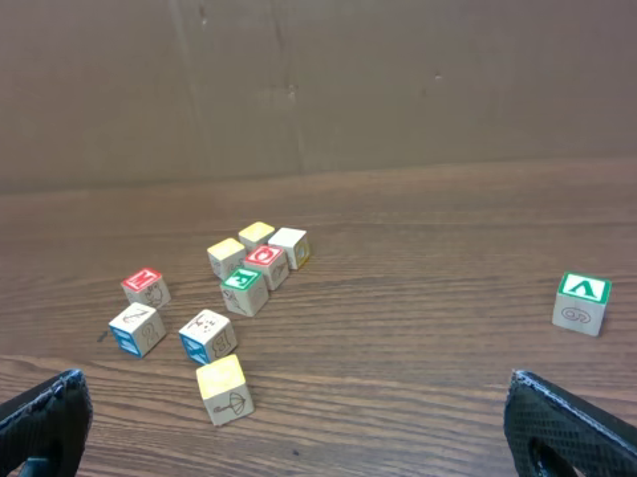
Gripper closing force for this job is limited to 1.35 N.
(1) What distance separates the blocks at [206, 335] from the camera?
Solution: 32.6 cm
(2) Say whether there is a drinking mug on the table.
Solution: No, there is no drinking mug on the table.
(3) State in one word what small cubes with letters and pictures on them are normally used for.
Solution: Playing
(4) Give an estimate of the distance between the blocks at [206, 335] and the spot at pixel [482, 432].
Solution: 19.9 cm
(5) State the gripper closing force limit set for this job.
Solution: The gripper closing force is limited to 1.35 N.
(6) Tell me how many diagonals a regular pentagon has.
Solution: A regular pentagon has five diagonals.
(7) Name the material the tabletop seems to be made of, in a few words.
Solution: Brown wood, or wood-look laminate
